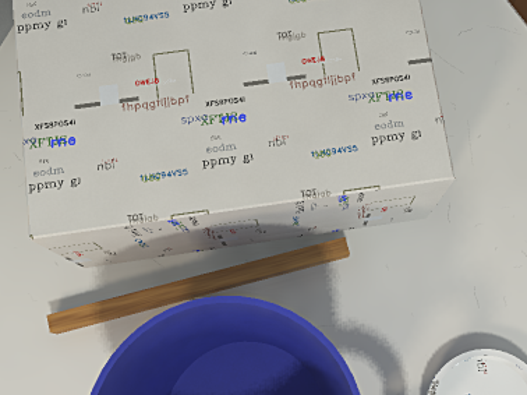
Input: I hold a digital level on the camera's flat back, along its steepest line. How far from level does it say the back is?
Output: About 14°.
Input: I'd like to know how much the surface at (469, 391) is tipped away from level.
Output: About 0°.
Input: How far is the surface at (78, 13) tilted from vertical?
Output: About 90°.
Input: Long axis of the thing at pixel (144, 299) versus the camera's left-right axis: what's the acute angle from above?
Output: About 14°.
